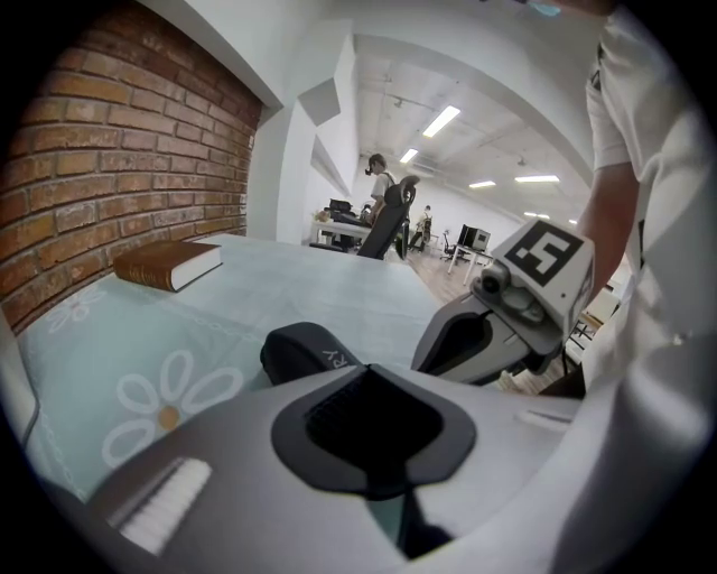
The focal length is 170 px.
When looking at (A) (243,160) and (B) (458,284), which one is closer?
(A) (243,160)

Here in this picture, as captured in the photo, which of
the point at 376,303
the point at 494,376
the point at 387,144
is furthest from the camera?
the point at 387,144

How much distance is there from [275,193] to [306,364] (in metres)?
1.004

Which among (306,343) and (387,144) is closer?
(306,343)

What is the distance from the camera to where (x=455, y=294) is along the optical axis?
2.757m

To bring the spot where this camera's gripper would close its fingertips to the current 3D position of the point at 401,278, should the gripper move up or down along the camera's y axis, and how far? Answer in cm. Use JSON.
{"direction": "up", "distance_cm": 7.5}

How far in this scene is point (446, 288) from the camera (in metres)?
2.942

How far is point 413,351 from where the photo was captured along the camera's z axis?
226 mm

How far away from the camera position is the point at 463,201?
16.553 feet

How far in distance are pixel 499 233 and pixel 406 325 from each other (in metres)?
7.362

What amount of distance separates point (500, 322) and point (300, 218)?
138.4 cm

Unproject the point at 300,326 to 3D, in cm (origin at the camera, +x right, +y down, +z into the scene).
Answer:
(-5.6, 3.8, 14.7)

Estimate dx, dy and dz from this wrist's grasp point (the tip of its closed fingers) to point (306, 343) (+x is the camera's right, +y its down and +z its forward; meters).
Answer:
(-0.053, -0.006, 0.019)

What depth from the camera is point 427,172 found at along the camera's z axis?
193.04 inches

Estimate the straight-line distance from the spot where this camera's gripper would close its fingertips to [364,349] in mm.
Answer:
108

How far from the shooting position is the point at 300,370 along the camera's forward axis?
0.419 ft

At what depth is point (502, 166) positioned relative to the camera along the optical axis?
3.279 m

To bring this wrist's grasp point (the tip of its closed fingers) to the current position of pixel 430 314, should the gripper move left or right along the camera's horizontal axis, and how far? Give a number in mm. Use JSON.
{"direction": "right", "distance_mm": 136}

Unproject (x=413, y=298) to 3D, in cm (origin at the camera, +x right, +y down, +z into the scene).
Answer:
(12.5, 3.2, 39.8)

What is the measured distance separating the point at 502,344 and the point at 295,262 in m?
0.478

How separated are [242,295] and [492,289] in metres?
0.354

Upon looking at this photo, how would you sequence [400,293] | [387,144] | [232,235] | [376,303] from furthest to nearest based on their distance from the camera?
1. [387,144]
2. [232,235]
3. [400,293]
4. [376,303]

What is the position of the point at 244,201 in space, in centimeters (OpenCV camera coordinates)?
(-67.6, -48.7, 80.0)

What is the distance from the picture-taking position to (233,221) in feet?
2.475

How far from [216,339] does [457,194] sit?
677.6cm

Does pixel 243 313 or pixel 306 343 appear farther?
pixel 243 313

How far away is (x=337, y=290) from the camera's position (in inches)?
13.92
